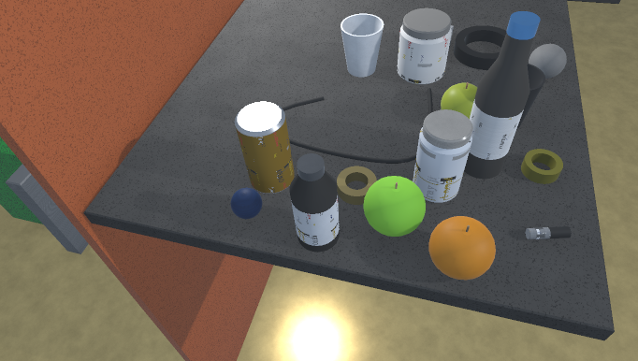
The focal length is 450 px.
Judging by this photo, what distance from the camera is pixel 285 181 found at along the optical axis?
63.5 centimetres

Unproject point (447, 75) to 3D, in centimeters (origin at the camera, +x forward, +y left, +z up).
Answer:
(79.6, -22.9, 18.7)

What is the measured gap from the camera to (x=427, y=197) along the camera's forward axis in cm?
60.9

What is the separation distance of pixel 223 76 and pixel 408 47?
1.129 ft

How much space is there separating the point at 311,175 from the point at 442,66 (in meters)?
0.401

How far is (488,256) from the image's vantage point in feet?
1.641

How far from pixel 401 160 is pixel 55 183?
0.481 metres

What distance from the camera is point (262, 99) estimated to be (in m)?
0.785

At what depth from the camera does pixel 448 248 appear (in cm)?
50.2

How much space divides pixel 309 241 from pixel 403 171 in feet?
0.618

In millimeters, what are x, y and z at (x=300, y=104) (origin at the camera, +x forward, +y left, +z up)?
(763, 31, 131)

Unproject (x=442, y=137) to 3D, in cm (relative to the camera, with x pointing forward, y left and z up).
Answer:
(53.0, -14.5, 5.1)

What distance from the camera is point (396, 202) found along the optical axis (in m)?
0.537

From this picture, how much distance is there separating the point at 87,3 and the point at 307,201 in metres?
0.406

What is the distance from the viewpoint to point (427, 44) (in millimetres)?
716

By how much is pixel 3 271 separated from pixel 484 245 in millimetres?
1847

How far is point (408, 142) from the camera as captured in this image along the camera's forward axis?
69.5 centimetres

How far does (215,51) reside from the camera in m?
0.893
